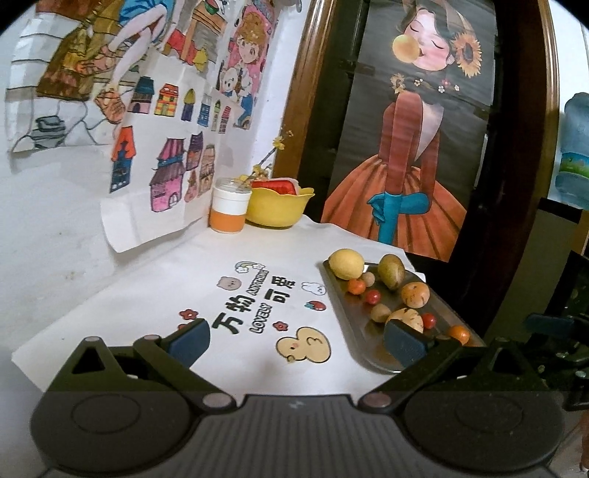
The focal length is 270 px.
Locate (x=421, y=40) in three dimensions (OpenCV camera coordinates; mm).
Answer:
(500, -866, 756)

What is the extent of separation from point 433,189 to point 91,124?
1.087m

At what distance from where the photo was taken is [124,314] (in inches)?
9.98

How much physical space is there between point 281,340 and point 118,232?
0.235 m

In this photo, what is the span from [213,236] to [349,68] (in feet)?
2.672

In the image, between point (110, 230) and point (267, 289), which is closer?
point (110, 230)

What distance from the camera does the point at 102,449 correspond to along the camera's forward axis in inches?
1.30

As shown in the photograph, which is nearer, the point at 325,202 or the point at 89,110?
the point at 89,110

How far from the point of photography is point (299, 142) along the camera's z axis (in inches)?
29.86

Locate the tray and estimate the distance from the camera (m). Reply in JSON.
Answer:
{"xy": [350, 320], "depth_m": 0.341}

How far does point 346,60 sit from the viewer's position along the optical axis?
32.59 inches

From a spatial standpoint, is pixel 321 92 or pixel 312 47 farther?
pixel 321 92

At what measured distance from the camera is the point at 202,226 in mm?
547

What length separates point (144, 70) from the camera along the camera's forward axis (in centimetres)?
23.2

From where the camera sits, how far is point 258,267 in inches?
18.02

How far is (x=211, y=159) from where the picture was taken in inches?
20.03

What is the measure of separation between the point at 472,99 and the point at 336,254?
98.4cm

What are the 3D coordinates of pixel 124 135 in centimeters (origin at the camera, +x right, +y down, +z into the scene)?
(-20.4, -14.1, 25.2)
